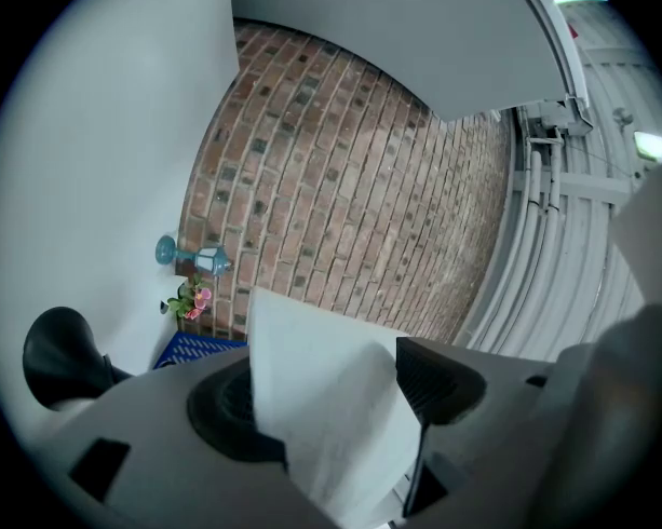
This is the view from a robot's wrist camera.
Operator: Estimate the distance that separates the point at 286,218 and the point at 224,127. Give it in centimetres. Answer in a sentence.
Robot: I'd say 33.1cm.
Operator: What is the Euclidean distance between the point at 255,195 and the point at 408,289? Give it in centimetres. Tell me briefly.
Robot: Somewhere around 72.6cm.
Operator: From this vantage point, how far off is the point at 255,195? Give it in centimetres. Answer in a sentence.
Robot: Its depth is about 42.2cm.
